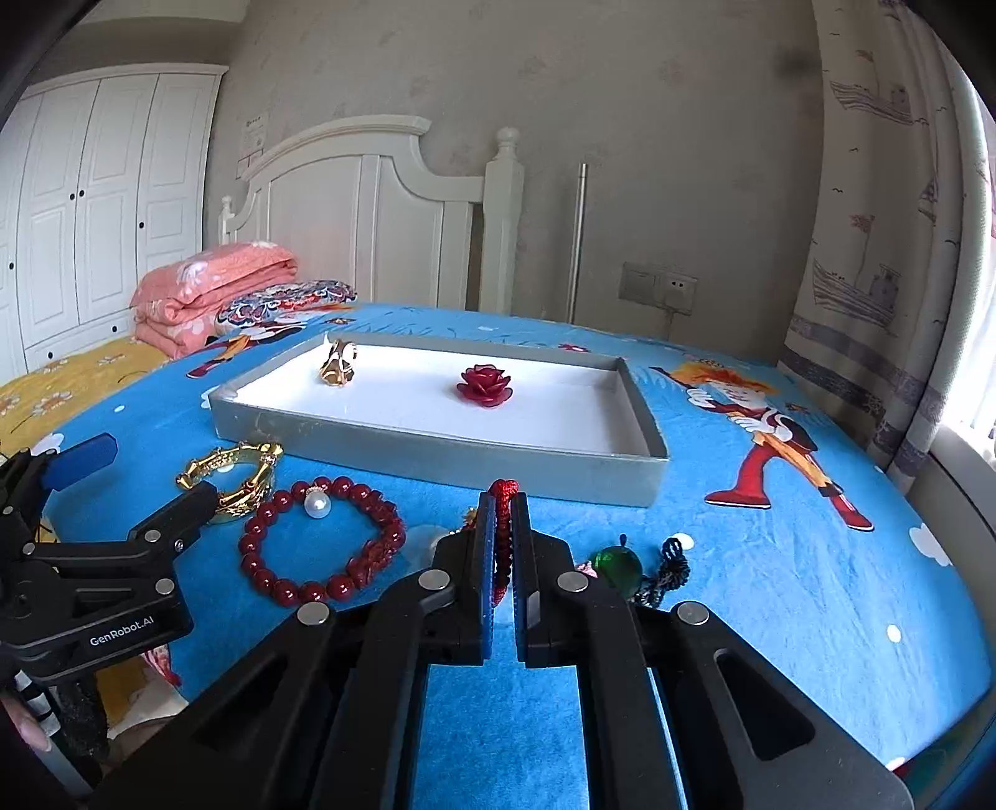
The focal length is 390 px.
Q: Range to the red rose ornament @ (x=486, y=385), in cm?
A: 29.1 cm.
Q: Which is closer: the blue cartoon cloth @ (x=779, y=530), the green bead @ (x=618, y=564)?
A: The green bead.
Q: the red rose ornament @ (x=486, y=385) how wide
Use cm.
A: 4.1 cm.
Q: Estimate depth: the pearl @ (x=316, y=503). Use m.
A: 0.169 m.
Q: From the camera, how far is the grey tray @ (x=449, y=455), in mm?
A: 196 mm.
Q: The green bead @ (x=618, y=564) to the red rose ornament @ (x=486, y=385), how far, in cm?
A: 17.4 cm.
